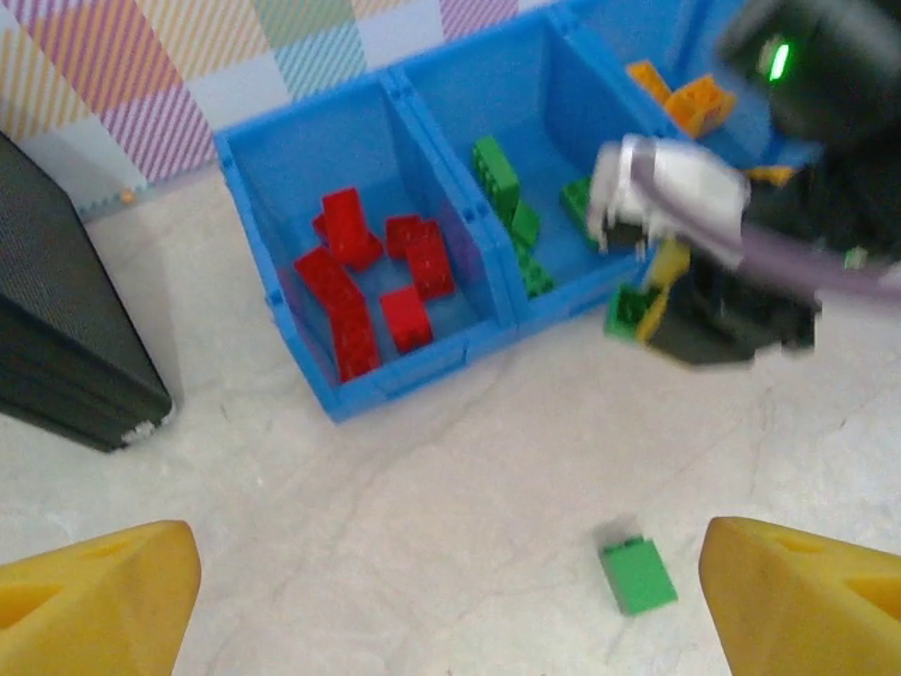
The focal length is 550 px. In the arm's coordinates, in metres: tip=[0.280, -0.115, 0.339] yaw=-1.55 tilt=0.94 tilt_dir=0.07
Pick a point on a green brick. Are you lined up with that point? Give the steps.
Green brick: pixel (527, 221)
Going straight down, the gripper lands at: (480, 611)
Error right in the image ≈ 0.053 m
Error up in the image ≈ 0.301 m
Image right, in the arm's axes = (cos(yaw), sin(yaw)) = (cos(-1.55), sin(-1.55)) = (0.021, -1.000)
Image up, in the arm's axes = (-sin(yaw), cos(yaw)) = (1.000, 0.021)
Move = error right · image right + error up · image up = 0.053 · (0.021, -1.000) + 0.301 · (1.000, 0.021) = (0.302, -0.047) m
Goal = tip + move = (0.280, -0.115) + (0.302, -0.047) = (0.582, -0.162) m
Length of the move = √(0.302² + (-0.047)²) = 0.306 m
Lined up (within 0.02 m)? 0.306 ≥ 0.02, so no
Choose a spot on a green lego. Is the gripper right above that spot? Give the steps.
Green lego: pixel (639, 580)
Going straight down, the gripper lands at: (480, 611)
Error right in the image ≈ 0.101 m
Error up in the image ≈ 0.014 m
Image right, in the arm's axes = (cos(yaw), sin(yaw)) = (cos(-1.55), sin(-1.55)) = (0.021, -1.000)
Image up, in the arm's axes = (-sin(yaw), cos(yaw)) = (1.000, 0.021)
Move = error right · image right + error up · image up = 0.101 · (0.021, -1.000) + 0.014 · (1.000, 0.021) = (0.016, -0.101) m
Goal = tip + move = (0.280, -0.115) + (0.016, -0.101) = (0.296, -0.216) m
Length of the move = √(0.016² + (-0.101)²) = 0.102 m
Lined up (within 0.02 m)? 0.102 ≥ 0.02, so no
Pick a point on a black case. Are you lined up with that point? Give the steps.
Black case: pixel (79, 379)
Going straight down, the gripper lands at: (480, 611)
Error right in the image ≈ -0.248 m
Error up in the image ≈ 0.132 m
Image right, in the arm's axes = (cos(yaw), sin(yaw)) = (cos(-1.55), sin(-1.55)) = (0.021, -1.000)
Image up, in the arm's axes = (-sin(yaw), cos(yaw)) = (1.000, 0.021)
Move = error right · image right + error up · image up = -0.248 · (0.021, -1.000) + 0.132 · (1.000, 0.021) = (0.127, 0.251) m
Goal = tip + move = (0.280, -0.115) + (0.127, 0.251) = (0.407, 0.136) m
Length of the move = √(0.127² + 0.251²) = 0.281 m
Lined up (within 0.02 m)? 0.281 ≥ 0.02, so no
